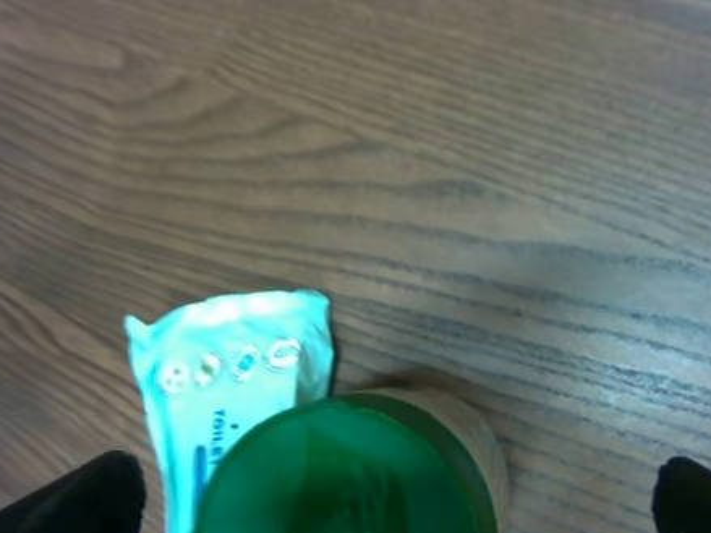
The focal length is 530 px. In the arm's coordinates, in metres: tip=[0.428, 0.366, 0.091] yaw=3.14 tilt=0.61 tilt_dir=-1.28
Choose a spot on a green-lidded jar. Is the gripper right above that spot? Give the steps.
Green-lidded jar: at (342, 496)
Where the gripper would land: (421, 468)
Gap right in the image ≈ -0.017 m
Gap up in the image ≈ -0.007 m
Image right, in the arm's axes = (cos(yaw), sin(yaw)) = (cos(3.14), sin(3.14)) = (-1.000, 0.002)
Image up, in the arm's axes = (-sin(yaw), cos(yaw)) = (-0.002, -1.000)
Move = gap right * image right + gap up * image up = -0.017 * (-1.000, 0.002) + (-0.007) * (-0.002, -1.000) = (0.017, 0.007) m
New position = tip + move = (0.428, 0.366) + (0.017, 0.007) = (0.445, 0.373) m
Distance to move = sqrt(0.017^2 + 0.007^2) = 0.018 m
Lined up (within 0.02 m)? 0.018 < 0.02, so yes
